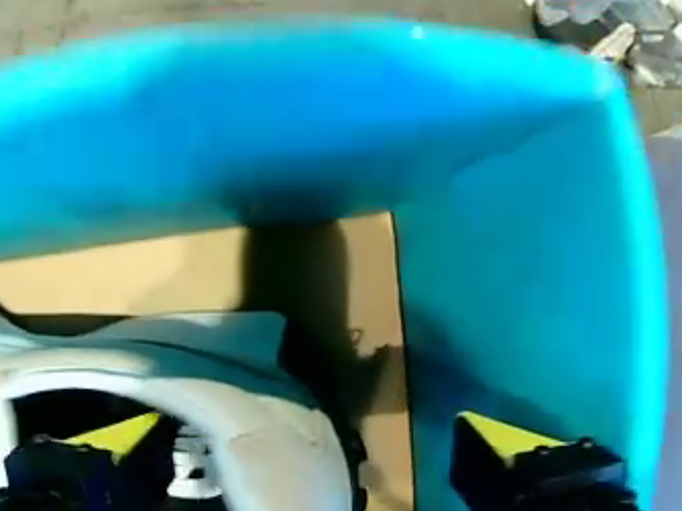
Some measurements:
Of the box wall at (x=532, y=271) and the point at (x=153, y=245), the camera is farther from the point at (x=153, y=245).
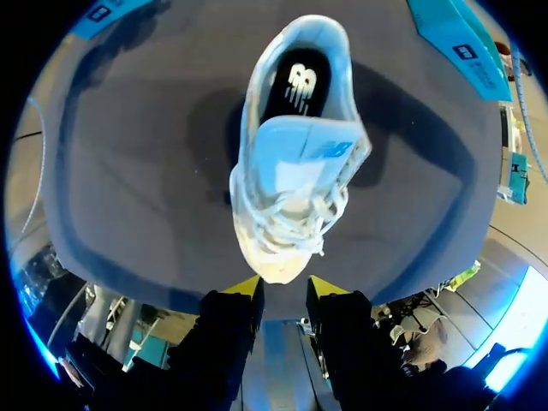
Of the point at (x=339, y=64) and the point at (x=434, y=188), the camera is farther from the point at (x=434, y=188).
